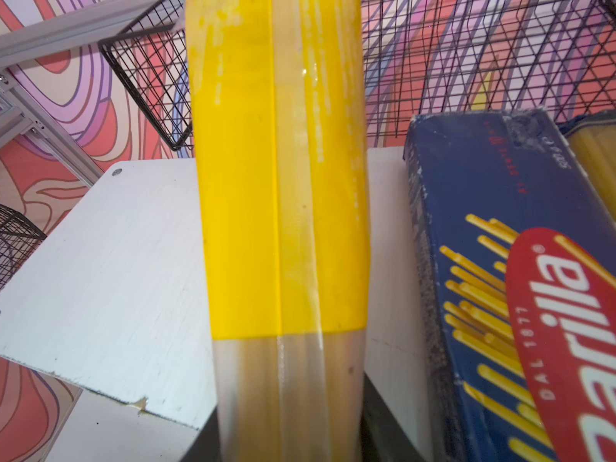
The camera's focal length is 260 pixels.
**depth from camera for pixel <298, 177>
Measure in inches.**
About 2.4 inches

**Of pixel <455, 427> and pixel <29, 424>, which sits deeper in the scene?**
Pixel <29, 424>

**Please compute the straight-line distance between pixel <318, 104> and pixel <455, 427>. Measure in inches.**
About 3.9 inches

